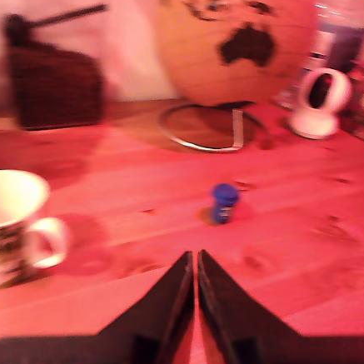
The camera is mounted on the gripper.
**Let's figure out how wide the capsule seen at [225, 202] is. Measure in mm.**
Approximately 24 mm

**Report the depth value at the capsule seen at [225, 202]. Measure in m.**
Approximately 0.429 m

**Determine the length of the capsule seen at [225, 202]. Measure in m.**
Approximately 0.048 m

